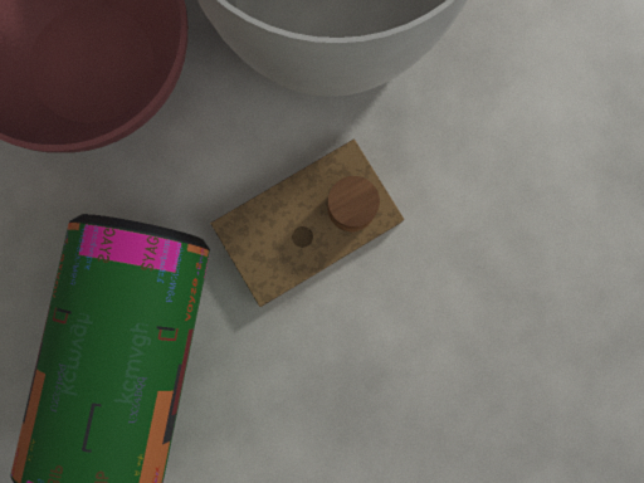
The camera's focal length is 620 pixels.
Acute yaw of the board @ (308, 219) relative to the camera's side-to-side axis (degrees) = 31 deg
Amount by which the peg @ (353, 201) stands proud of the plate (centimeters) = 2 centimetres
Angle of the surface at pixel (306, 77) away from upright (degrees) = 5 deg
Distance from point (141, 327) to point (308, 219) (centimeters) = 10 centimetres
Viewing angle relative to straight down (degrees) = 7 deg
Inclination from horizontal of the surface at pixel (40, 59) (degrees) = 0 deg
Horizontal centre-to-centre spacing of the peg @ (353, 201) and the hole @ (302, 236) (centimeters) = 3 centimetres
